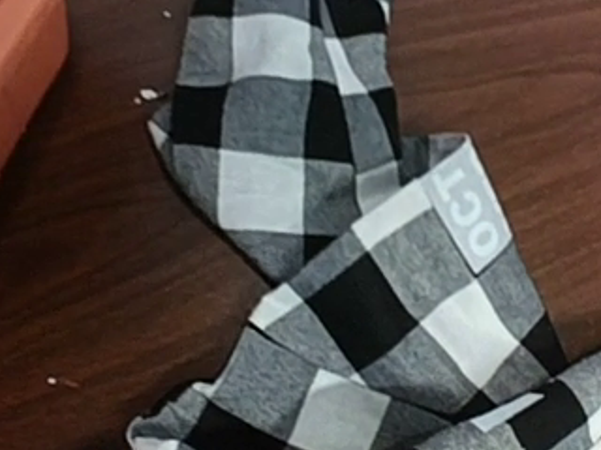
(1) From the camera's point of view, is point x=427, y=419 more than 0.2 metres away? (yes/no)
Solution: yes
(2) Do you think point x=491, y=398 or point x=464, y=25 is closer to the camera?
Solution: point x=491, y=398
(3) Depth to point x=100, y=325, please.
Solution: about 0.272 metres
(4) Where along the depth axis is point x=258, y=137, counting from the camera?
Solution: about 0.282 metres
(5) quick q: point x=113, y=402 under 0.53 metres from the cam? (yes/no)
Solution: yes
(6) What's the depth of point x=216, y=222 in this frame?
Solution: about 0.277 metres
